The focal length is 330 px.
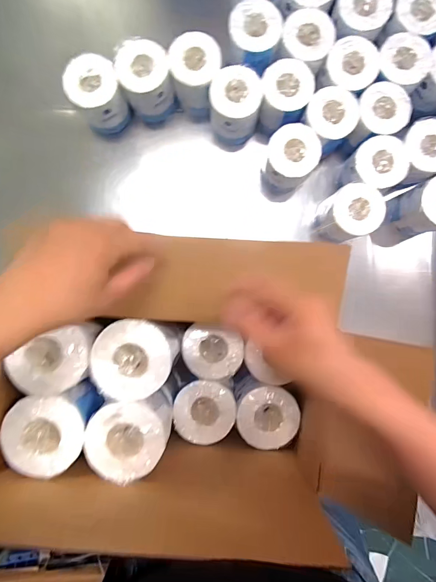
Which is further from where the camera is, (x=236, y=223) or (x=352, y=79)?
(x=236, y=223)

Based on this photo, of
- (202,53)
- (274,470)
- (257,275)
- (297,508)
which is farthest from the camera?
(202,53)

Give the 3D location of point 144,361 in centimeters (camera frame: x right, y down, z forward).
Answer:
(-9.1, 8.7, 40.1)

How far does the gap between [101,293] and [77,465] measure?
0.845ft

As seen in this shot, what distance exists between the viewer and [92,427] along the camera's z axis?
1.303ft

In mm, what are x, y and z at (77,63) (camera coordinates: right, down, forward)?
(-261, -420, 605)

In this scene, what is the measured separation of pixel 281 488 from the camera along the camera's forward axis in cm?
41.9

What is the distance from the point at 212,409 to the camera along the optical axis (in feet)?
1.661

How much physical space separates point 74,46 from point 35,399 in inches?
43.27

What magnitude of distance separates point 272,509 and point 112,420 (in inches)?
8.67

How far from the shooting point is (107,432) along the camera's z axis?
398 mm

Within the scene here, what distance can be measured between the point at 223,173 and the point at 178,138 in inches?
5.34

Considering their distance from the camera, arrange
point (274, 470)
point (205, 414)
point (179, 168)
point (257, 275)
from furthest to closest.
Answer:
point (179, 168) → point (205, 414) → point (274, 470) → point (257, 275)

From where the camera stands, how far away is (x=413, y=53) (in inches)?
23.86

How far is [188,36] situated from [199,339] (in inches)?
21.96

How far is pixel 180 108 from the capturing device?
2.346 ft

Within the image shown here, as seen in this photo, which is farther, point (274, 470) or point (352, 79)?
point (352, 79)

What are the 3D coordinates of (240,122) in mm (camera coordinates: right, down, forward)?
(43, -326, 632)

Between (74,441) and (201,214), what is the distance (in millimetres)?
631

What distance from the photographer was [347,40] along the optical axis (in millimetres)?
604

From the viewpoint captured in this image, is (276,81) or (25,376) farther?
(276,81)

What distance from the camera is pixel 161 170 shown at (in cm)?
80.3

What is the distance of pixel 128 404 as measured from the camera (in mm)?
395
